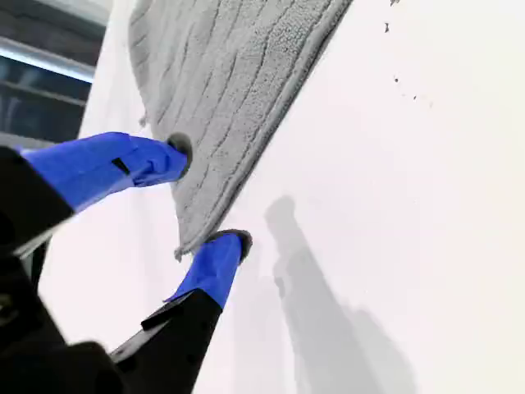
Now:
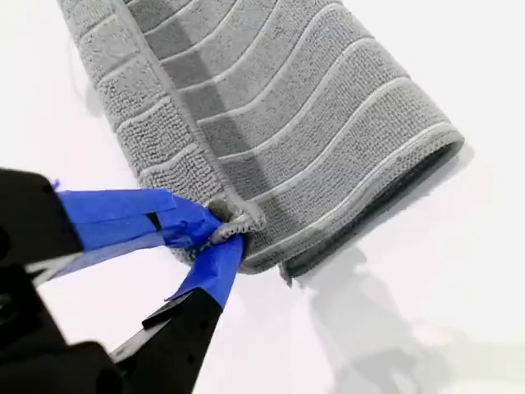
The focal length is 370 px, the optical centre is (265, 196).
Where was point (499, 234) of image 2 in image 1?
[323, 138]
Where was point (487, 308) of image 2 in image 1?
[317, 219]
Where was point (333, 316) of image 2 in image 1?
hidden
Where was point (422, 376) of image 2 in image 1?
[271, 313]
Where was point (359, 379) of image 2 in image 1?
[225, 330]
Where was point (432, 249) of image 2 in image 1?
[278, 171]
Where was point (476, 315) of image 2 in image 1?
[309, 230]
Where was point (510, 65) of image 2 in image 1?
out of view
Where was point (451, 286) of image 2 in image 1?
[291, 204]
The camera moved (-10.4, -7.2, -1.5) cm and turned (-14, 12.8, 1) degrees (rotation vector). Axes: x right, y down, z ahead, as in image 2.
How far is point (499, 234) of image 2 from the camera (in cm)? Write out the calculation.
Same point in image 1: (323, 138)
Lens distortion: small
Without the rotation = (323, 138) rotated by (14, -12.8, -1) degrees = (239, 40)
Shift in x = 239 - 499 = -260 px
Pixels from centre = 239 - 265 = -26 px
Depth = (focal length × move right - pixels from centre × move ahead) / shift = (370 × (-10.4) - (-26) × (-1.5)) / (-260) = (-3848 - 39) / (-260) = -3887 / (-260) = 14.9 cm
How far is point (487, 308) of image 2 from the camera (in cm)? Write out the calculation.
Same point in image 1: (317, 219)
Lens distortion: small
Without the rotation = (317, 219) rotated by (14, -12.8, -1) degrees = (233, 127)
Shift in x = 233 - 487 = -254 px
Pixels from centre = 233 - 265 = -32 px
Depth = (focal length × move right - pixels from centre × move ahead) / shift = (370 × (-10.4) - (-32) × (-1.5)) / (-254) = (-3848 - 48) / (-254) = -3896 / (-254) = 15.3 cm
